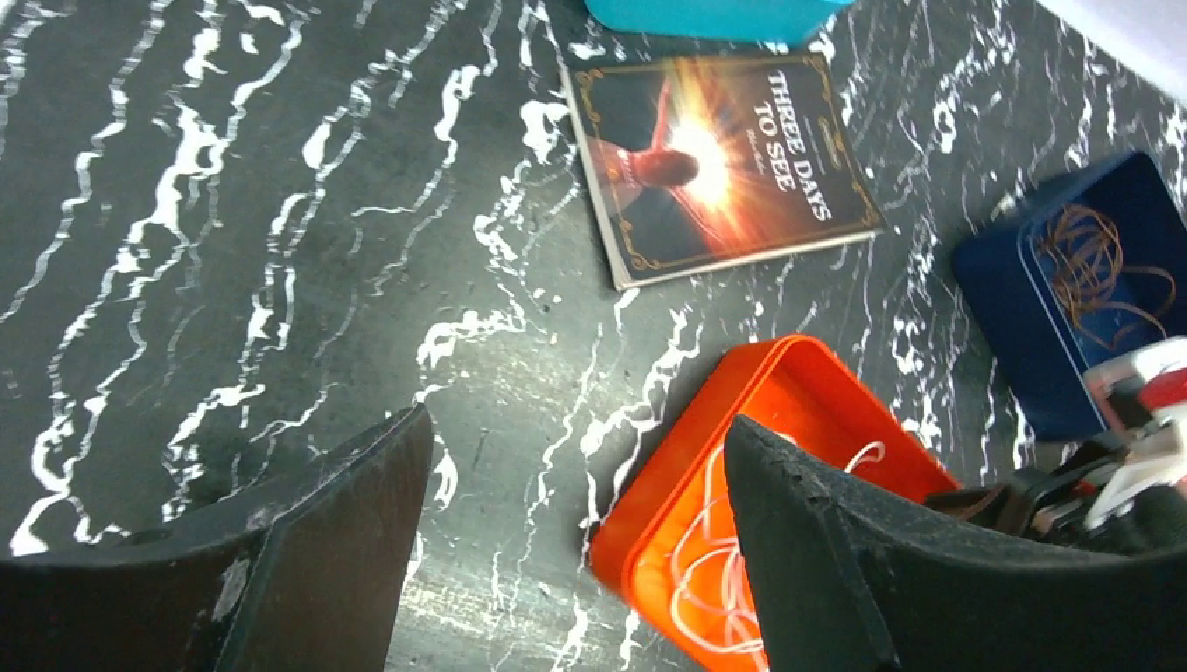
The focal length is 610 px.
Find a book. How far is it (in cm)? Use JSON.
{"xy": [722, 174], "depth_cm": 40.2}
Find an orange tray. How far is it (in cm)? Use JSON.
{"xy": [797, 385], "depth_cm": 40.7}
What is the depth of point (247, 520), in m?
0.076
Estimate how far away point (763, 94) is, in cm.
42.2
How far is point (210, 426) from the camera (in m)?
0.298
